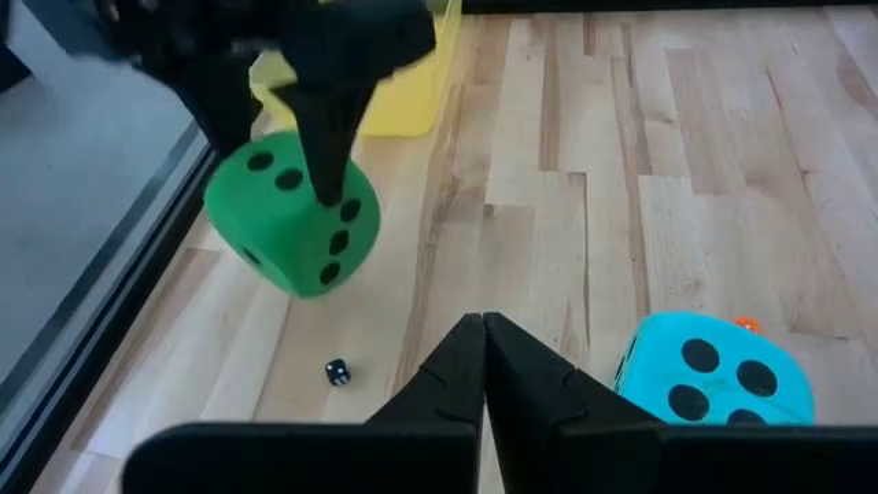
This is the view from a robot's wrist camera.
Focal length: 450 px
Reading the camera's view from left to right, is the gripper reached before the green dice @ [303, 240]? no
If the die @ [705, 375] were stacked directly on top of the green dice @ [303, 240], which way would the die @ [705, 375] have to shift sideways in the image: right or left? left
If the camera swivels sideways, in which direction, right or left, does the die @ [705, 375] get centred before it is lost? right
